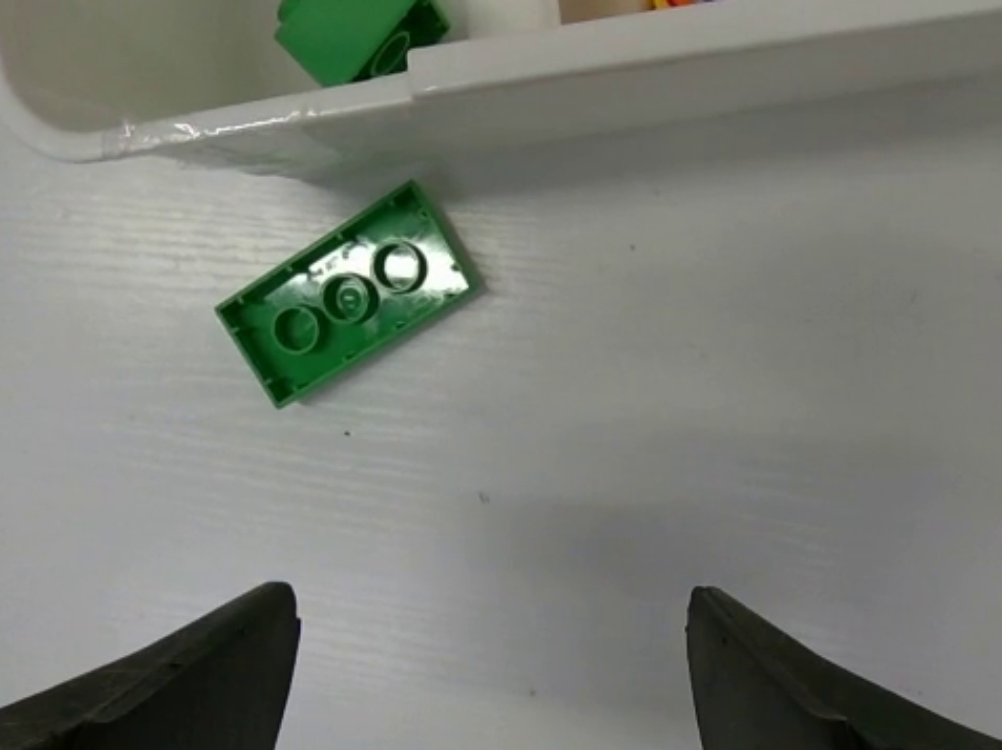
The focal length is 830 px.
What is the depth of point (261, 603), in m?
0.131
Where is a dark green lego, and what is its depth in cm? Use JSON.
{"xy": [345, 40], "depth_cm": 18.1}
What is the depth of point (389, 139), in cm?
17.0
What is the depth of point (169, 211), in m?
0.225
